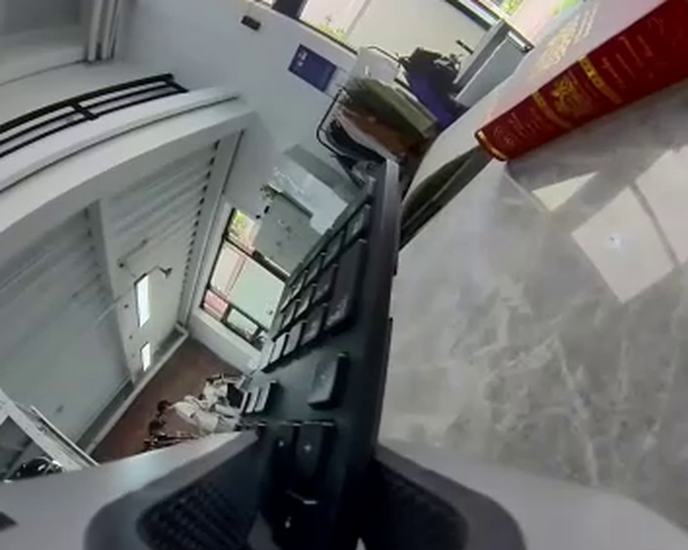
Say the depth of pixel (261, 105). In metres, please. about 2.881 metres
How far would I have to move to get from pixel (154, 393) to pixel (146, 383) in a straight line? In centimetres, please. about 25.4 centimetres
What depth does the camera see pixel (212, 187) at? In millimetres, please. about 3660 millimetres
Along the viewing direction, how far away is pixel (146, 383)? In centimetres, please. about 467.4 centimetres
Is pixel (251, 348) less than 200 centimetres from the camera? no
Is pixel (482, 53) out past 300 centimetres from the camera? no
